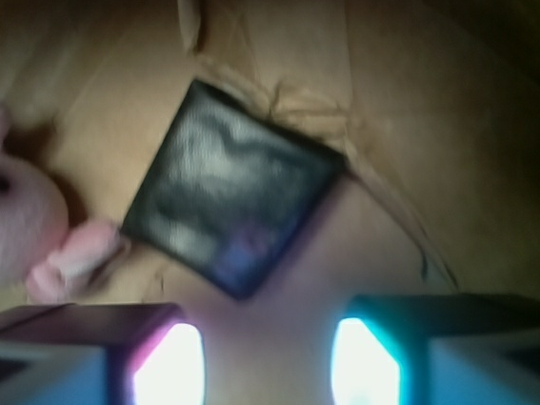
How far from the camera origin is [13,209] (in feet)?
0.269

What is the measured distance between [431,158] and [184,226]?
74mm

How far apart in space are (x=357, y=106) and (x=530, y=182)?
55 millimetres

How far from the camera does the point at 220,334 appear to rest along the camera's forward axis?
101 millimetres

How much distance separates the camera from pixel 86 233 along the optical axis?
0.300ft

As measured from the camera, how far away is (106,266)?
0.323 ft

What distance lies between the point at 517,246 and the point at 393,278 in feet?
0.124

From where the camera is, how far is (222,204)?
86 millimetres

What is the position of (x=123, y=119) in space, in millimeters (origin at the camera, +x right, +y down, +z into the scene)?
(-49, -28, 102)

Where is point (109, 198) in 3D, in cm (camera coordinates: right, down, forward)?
(-5.5, -0.1, 10.3)

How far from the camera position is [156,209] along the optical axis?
3.46 inches

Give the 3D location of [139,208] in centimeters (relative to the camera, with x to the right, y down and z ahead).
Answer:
(-3.8, 0.2, 8.9)

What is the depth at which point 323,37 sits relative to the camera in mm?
94

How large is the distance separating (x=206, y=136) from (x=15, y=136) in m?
0.078

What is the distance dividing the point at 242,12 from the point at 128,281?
0.094 metres

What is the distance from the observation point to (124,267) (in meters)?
0.103

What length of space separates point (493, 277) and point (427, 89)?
0.059 meters

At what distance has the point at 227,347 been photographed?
0.331 ft
